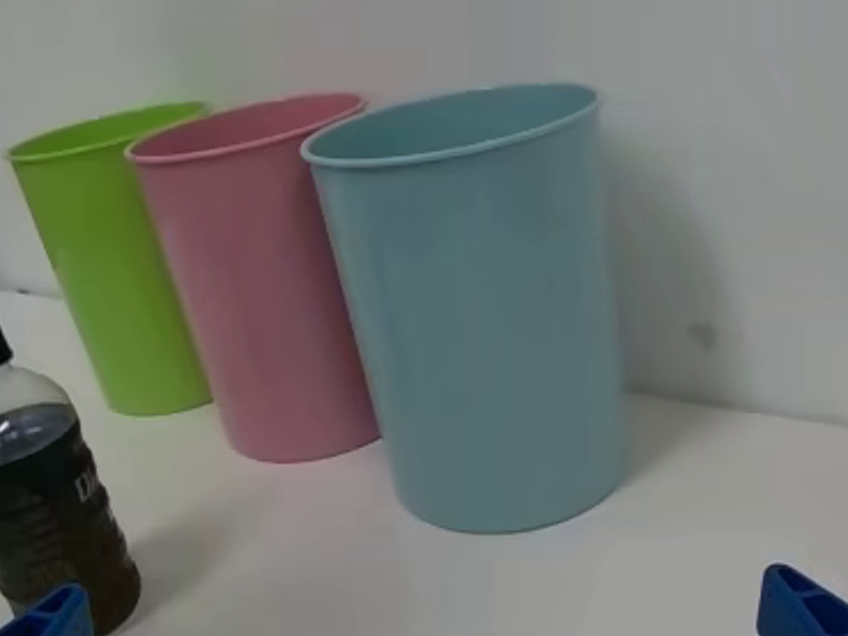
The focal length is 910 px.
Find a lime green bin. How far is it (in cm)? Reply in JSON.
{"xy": [109, 258], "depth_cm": 67.5}
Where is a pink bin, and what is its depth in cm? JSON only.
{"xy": [270, 272], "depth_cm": 56.7}
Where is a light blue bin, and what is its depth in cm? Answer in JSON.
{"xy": [483, 301], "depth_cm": 45.7}
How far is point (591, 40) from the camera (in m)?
0.545
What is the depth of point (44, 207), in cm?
66.7
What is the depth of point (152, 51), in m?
0.780
